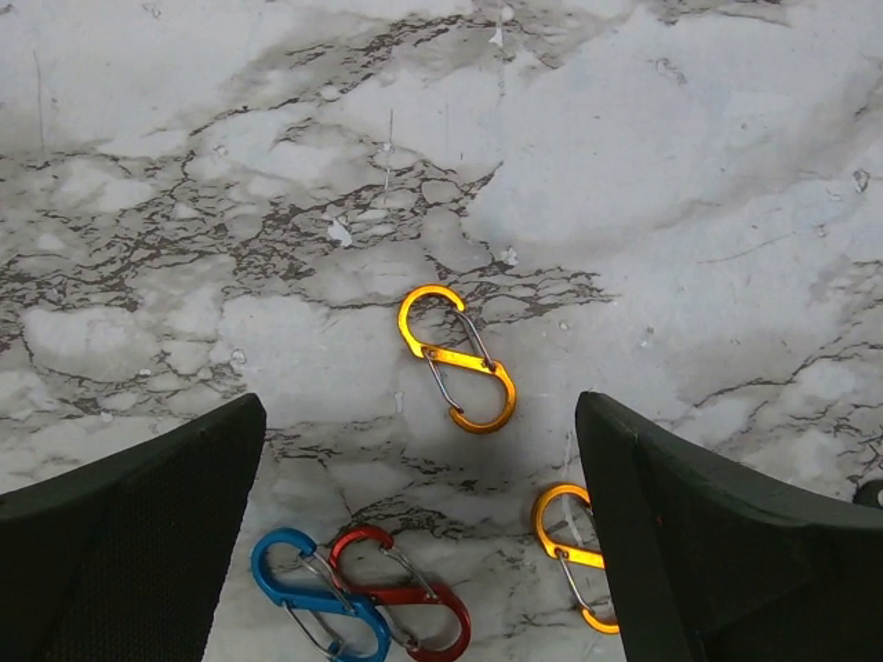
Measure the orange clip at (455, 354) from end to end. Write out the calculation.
True size ~ 5.1 cm
Edges: (415, 289), (500, 428)
Size in the image = sqrt((500 - 415)**2 + (428 - 289)**2) = 163 px
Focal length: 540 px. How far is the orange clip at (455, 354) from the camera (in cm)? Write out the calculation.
Distance = focal length * true size / size in the image = 540 * 5.1 / 163 = 16.9 cm
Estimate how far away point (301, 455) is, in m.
0.169
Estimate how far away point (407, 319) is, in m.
0.171
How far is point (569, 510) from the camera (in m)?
0.175
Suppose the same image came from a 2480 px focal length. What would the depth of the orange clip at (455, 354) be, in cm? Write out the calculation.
Distance = focal length * true size / size in the image = 2480 * 5.1 / 163 = 77.6 cm
